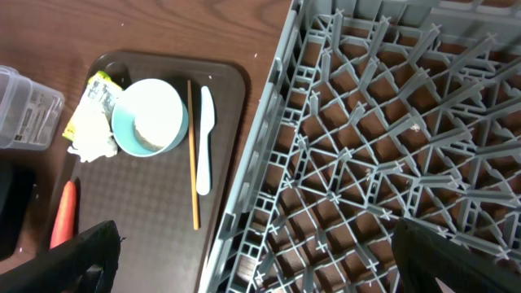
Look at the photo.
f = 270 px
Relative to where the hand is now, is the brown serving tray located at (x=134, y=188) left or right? Left.
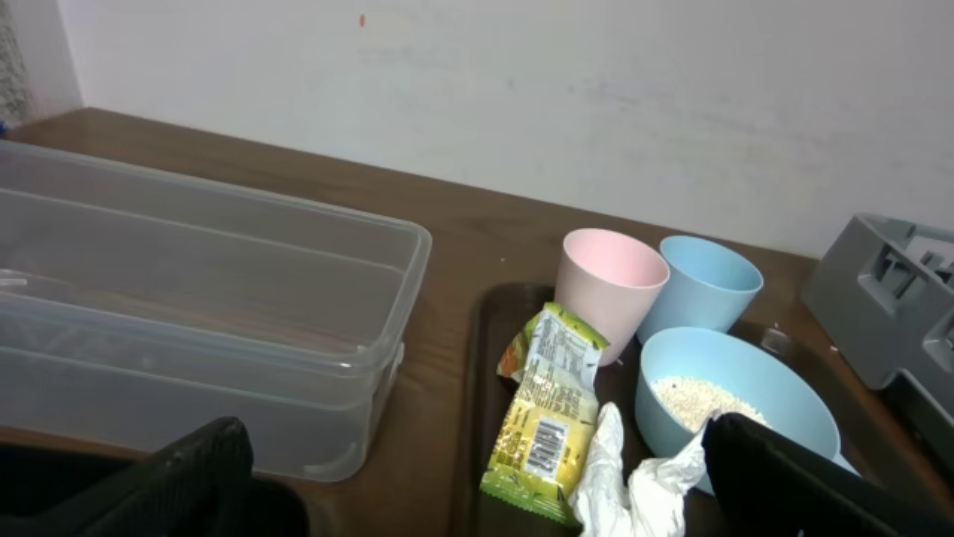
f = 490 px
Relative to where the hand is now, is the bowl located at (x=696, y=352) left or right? Right.
